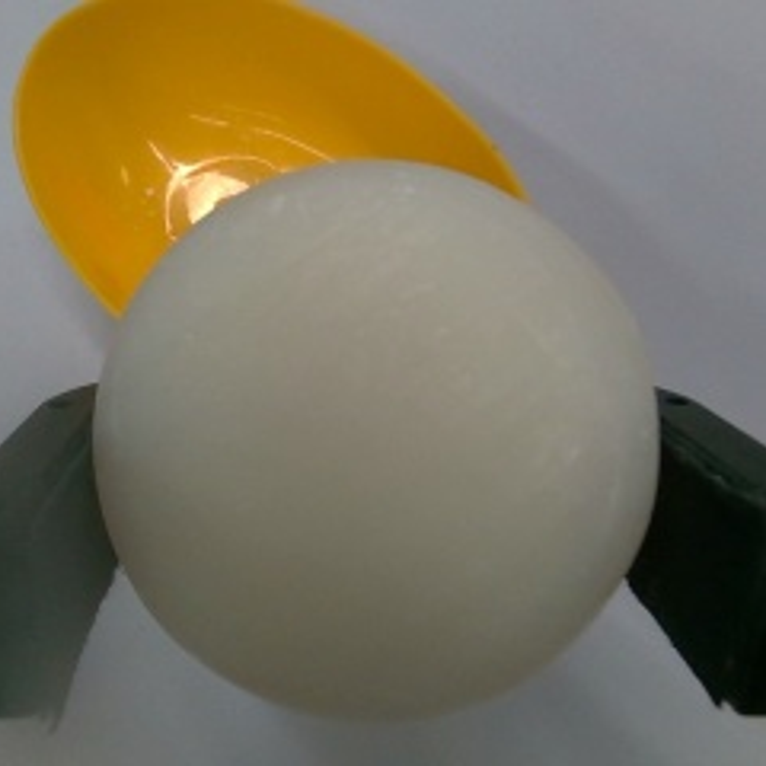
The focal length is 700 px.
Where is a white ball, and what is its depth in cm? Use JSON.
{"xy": [378, 416], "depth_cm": 6.8}
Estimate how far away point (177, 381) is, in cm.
7.2
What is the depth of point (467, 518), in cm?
6.8
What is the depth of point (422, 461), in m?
0.068
